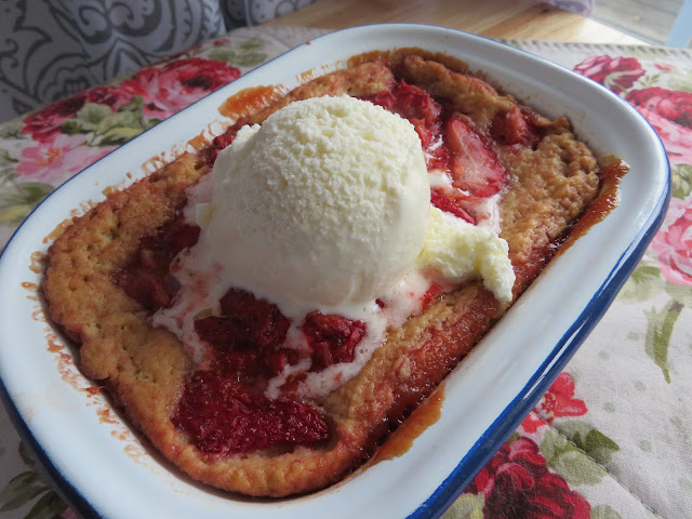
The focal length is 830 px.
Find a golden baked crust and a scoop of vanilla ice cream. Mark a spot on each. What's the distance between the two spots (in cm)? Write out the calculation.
Golden baked crust: at (388, 369), depth ≈ 19.8 cm
Scoop of vanilla ice cream: at (320, 202), depth ≈ 19.9 cm
Difference across the image ≈ 4.3 cm
Depth difference = 19.9 - 19.8 = 0.1 cm
Straight-line distance = √(difference across the image² + depth difference²) = √(4.3² + 0.1²) = 4.3 cm
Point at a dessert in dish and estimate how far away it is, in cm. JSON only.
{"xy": [315, 266], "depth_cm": 20.0}
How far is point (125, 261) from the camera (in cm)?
22.0
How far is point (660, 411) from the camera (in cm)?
21.7
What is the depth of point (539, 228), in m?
0.222
